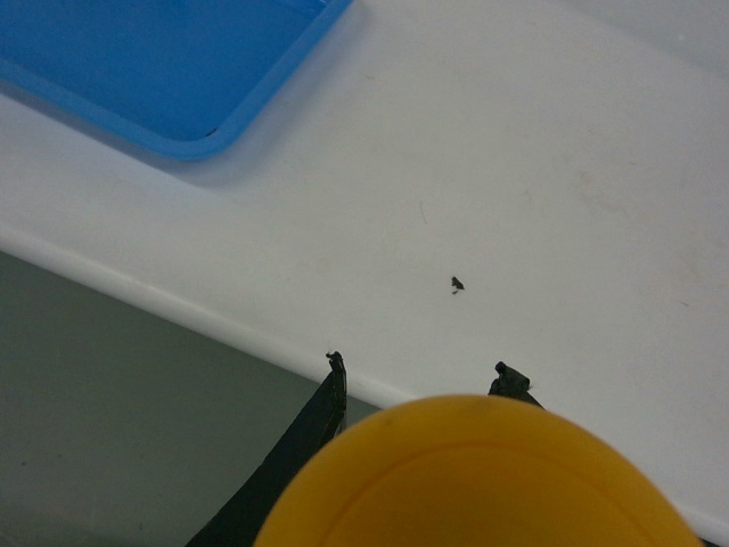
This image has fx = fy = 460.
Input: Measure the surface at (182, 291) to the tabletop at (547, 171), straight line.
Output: 29.6 centimetres
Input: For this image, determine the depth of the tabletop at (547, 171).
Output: 37.9 centimetres
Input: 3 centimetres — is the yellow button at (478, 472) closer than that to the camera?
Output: No
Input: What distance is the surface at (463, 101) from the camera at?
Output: 39.2 centimetres
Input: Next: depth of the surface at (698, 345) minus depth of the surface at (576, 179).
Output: -5.1 centimetres
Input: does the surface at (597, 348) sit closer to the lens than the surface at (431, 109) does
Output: Yes
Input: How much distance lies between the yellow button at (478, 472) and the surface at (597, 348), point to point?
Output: 28.5 centimetres
